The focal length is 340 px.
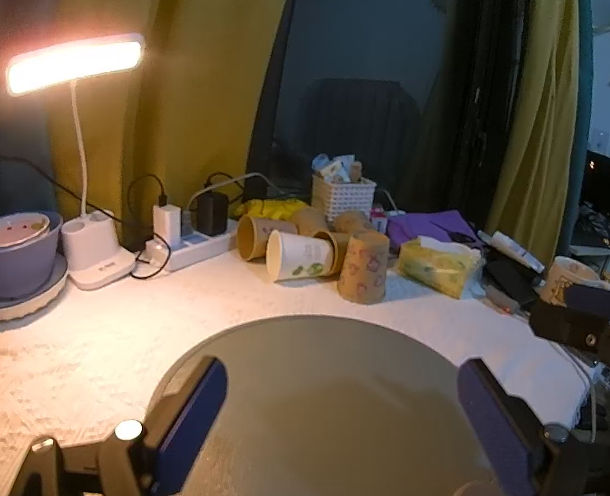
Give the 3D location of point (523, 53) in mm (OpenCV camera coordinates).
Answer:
(743, -716, 868)

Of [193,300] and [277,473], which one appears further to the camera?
[193,300]

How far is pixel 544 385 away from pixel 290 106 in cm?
66.9

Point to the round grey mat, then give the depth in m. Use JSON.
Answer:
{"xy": [320, 414], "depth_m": 0.264}

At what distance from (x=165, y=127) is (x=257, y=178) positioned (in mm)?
218

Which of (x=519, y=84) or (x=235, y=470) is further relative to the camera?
(x=519, y=84)

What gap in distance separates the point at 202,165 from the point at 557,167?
1141 mm

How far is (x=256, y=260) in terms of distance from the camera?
0.549 m

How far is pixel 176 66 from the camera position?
429 mm

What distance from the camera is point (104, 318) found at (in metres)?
0.348

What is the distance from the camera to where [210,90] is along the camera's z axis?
47.8 cm

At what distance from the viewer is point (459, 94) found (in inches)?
42.37

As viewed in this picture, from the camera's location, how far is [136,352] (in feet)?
1.011

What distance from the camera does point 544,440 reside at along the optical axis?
0.058 metres

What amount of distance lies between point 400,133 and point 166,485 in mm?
1092

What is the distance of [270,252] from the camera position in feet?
1.613

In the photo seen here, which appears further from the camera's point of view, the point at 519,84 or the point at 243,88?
the point at 519,84

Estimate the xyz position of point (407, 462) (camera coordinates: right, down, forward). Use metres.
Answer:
(0.077, 0.168, 0.217)
